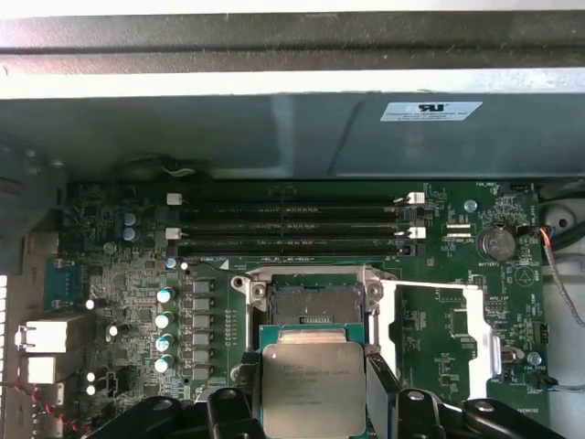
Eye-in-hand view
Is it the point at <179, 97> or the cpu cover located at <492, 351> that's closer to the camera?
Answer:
the point at <179, 97>
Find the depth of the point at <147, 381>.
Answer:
22 centimeters
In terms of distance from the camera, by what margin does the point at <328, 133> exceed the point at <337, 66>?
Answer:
7 centimeters
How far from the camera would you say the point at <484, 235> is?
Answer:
22 centimeters
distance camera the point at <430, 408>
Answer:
10 centimeters
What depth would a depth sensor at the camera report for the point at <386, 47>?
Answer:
8 centimeters
